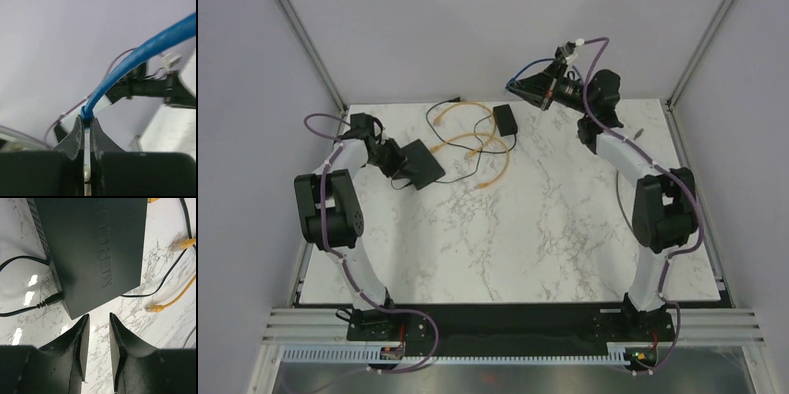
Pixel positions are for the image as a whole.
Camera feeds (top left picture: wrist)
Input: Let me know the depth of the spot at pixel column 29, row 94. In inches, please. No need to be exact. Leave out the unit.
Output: 32
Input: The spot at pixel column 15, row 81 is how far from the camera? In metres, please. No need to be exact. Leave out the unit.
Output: 0.79
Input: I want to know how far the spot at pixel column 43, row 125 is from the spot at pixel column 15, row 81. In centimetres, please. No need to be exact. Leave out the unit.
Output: 29
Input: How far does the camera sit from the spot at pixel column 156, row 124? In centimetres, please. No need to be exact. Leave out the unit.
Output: 73
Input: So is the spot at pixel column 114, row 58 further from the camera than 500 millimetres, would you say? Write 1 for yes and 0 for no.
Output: 1
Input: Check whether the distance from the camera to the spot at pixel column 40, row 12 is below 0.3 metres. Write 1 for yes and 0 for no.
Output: 0
